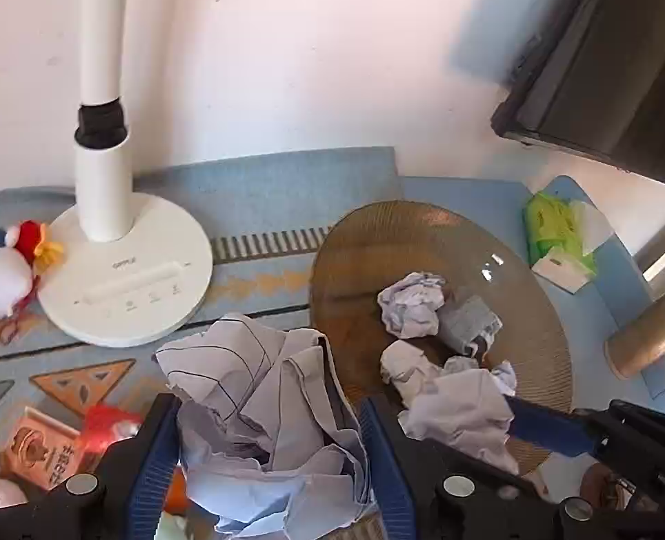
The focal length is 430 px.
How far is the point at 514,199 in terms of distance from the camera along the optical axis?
2.139ft

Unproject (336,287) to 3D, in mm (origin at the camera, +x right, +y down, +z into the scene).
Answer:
(3, 15, 362)

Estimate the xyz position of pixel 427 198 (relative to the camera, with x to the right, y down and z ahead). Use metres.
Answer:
(0.128, -0.095, 0.553)

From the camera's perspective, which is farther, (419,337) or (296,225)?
(296,225)

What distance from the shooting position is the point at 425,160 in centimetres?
55.6

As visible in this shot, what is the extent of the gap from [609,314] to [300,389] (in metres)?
0.661

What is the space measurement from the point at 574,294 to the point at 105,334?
60.5 cm

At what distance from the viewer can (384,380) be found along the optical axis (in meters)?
0.353

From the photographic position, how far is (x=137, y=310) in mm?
301

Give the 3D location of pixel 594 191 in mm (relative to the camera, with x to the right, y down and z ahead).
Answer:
(641, -195, 877)

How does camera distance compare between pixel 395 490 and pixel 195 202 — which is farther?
pixel 195 202

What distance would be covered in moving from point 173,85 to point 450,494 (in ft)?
1.188

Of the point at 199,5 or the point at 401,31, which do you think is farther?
the point at 401,31

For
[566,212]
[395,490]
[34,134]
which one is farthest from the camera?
[566,212]

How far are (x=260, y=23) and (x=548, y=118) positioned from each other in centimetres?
30.4

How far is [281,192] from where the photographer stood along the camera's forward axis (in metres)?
0.455

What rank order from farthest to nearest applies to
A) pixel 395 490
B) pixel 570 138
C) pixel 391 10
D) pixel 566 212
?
pixel 566 212 → pixel 570 138 → pixel 391 10 → pixel 395 490

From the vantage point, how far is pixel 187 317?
0.318m

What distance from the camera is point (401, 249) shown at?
416mm

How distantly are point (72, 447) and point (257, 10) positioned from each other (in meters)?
0.359

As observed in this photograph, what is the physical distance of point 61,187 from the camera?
1.136 feet

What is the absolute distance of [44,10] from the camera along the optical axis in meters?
0.213

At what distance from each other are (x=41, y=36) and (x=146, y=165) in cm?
17.5
